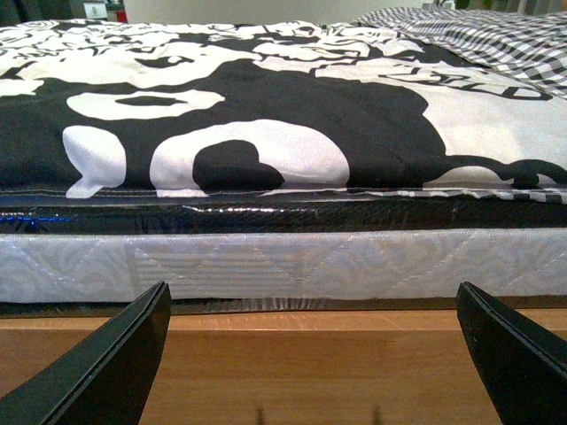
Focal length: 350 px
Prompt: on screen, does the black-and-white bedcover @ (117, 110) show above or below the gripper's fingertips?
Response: above

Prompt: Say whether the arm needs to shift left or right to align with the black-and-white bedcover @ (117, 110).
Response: left

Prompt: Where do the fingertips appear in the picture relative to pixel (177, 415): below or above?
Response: above

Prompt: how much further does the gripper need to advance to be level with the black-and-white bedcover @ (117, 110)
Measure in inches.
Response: 6.9

